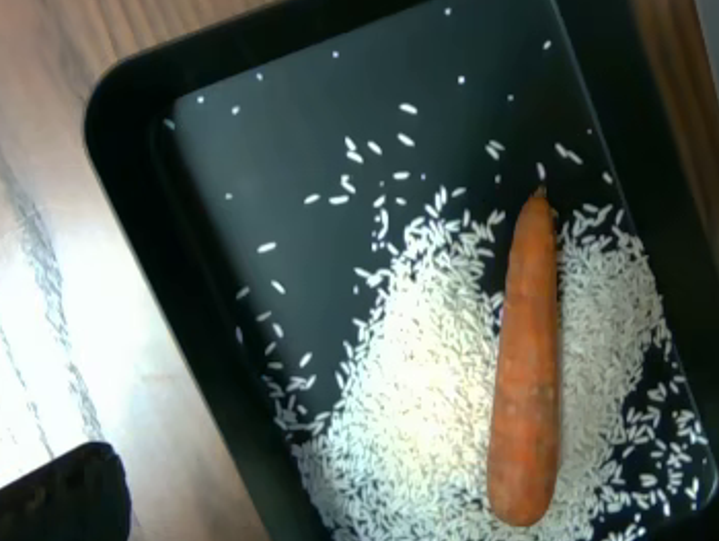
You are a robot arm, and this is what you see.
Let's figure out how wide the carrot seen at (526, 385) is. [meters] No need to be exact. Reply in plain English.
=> For the carrot seen at (526, 385), the width is 0.02m.
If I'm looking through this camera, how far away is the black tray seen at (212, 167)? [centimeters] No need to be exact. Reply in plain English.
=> The camera sees the black tray seen at (212, 167) at a depth of 25cm.
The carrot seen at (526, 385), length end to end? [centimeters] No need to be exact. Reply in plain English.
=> Measured along its longest side, the carrot seen at (526, 385) is about 13cm.
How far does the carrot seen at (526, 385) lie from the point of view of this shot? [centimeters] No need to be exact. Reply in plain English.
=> The camera sees the carrot seen at (526, 385) at a depth of 26cm.
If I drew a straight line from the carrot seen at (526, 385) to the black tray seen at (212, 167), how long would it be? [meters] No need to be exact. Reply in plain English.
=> Measured in 3D, the distance from the carrot seen at (526, 385) to the black tray seen at (212, 167) is 0.15m.
